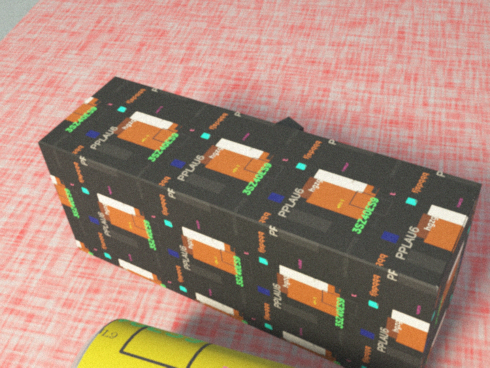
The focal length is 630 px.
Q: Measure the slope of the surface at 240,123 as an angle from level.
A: about 0°
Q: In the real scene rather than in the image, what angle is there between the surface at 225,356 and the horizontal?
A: about 37°
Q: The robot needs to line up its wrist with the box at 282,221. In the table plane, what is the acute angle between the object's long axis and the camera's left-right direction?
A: about 30°
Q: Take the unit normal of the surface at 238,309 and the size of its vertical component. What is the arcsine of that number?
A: about 0°
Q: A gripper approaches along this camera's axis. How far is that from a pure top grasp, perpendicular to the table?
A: about 46°
